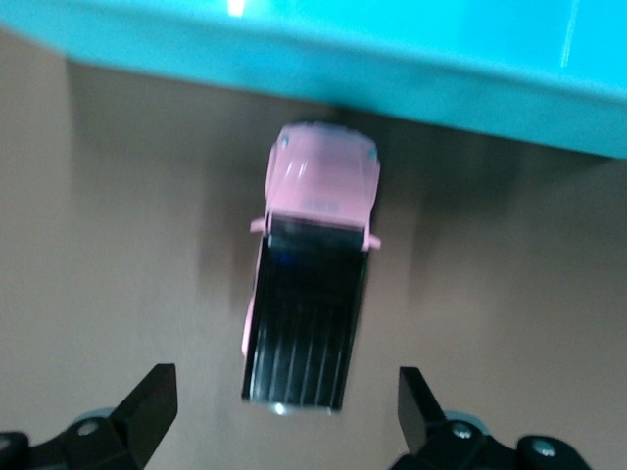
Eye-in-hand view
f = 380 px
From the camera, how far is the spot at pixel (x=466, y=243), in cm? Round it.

20 cm

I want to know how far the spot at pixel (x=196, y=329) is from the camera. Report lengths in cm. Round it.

20 cm

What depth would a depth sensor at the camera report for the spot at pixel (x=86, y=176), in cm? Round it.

19 cm

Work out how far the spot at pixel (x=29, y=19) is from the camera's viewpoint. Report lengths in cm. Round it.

13 cm

